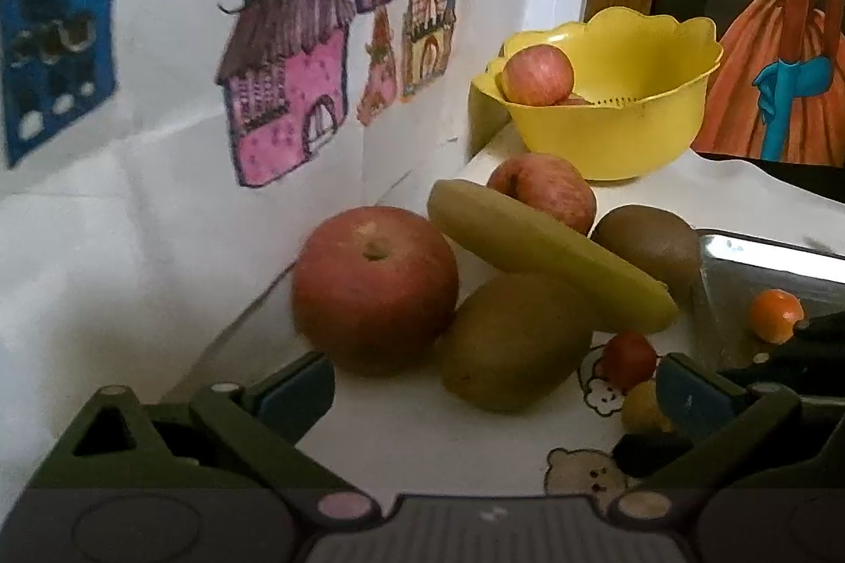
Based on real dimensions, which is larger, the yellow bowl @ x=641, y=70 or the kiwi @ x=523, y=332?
The yellow bowl.
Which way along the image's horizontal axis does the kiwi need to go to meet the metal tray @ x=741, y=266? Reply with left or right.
Right.
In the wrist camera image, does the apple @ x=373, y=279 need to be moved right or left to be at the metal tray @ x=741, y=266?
Right.
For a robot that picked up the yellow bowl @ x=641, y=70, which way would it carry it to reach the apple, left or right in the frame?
Left.
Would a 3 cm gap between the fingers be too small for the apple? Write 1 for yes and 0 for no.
1
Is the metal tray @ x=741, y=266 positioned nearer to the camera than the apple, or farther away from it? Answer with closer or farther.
Farther.
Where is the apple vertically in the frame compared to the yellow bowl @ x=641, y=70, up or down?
Down.
